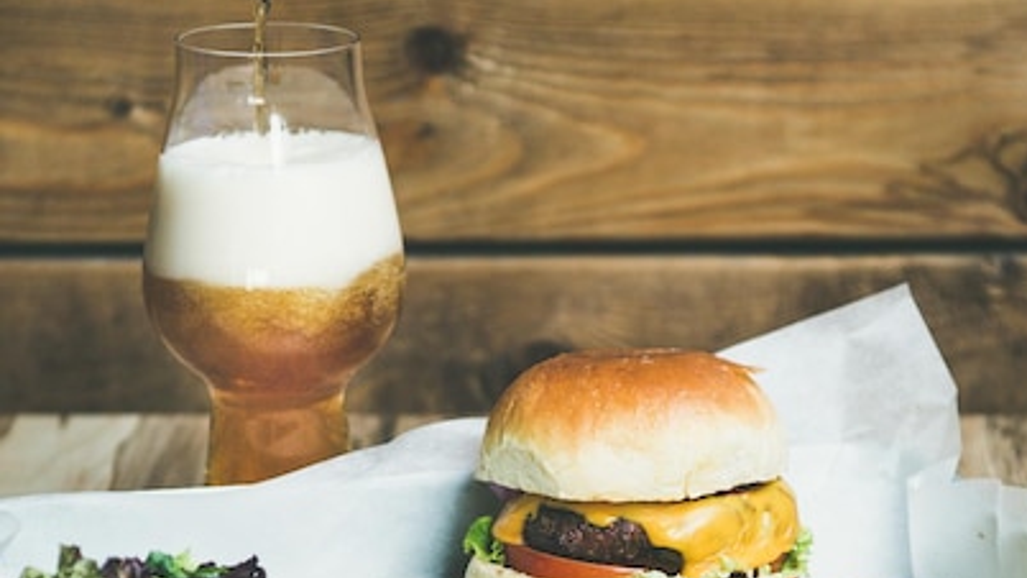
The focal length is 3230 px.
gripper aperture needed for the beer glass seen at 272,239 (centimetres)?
8.6 centimetres
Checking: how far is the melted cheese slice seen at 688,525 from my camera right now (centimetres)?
103.7 centimetres
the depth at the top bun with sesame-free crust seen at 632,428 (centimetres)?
103.8 centimetres
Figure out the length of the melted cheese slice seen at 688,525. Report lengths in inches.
3.8 inches
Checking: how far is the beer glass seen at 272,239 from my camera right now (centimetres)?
108.7 centimetres
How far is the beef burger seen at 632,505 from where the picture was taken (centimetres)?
104.3 centimetres
